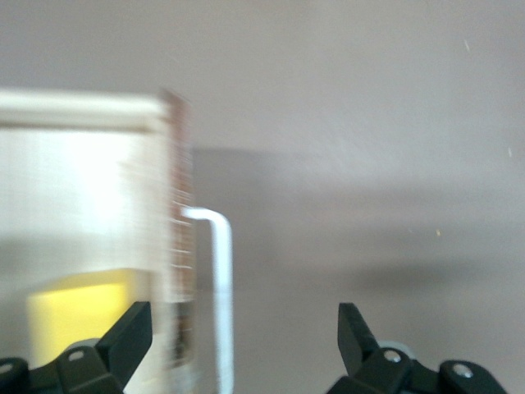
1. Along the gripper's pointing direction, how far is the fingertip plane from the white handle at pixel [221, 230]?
9.4 inches.
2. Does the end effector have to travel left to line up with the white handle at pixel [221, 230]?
Yes.
